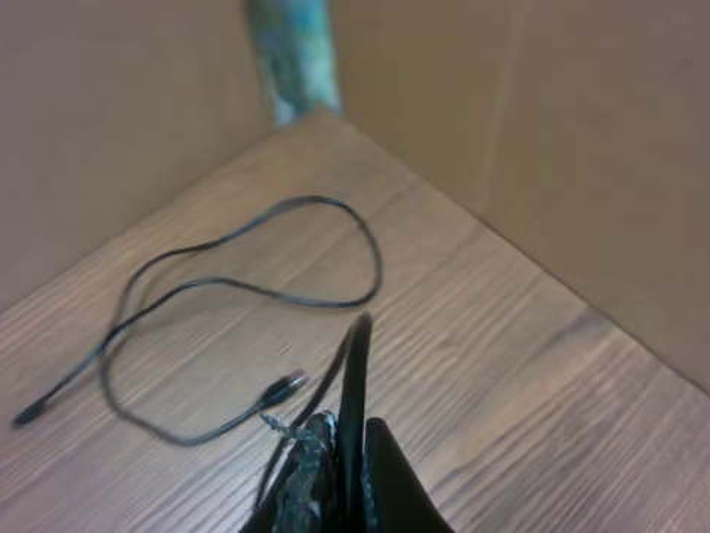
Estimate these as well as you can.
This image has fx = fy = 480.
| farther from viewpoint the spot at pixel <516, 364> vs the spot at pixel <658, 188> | The spot at pixel <516, 364> |
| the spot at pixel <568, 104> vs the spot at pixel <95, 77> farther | The spot at pixel <95, 77> |
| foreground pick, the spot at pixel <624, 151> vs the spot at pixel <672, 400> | The spot at pixel <624, 151> |
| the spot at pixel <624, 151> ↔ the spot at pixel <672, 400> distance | 0.211 metres |
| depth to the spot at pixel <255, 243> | 0.487 metres |
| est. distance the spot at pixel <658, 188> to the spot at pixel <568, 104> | 0.080 metres |
